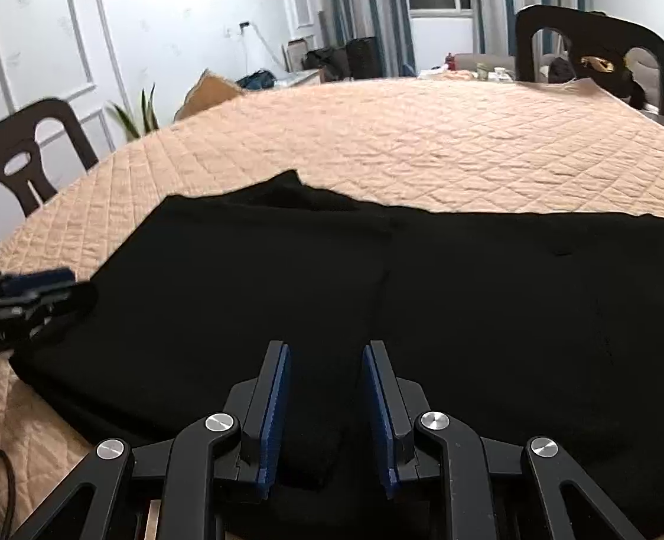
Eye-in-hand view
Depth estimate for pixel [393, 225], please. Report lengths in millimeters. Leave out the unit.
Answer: 212
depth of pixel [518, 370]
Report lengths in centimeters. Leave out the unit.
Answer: 12.4
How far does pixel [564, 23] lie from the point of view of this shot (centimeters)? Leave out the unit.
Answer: 49.8
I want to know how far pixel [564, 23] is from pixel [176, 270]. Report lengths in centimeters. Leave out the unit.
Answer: 81.1
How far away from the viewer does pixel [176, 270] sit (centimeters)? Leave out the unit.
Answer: 21.2
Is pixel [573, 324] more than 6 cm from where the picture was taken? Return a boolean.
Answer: True
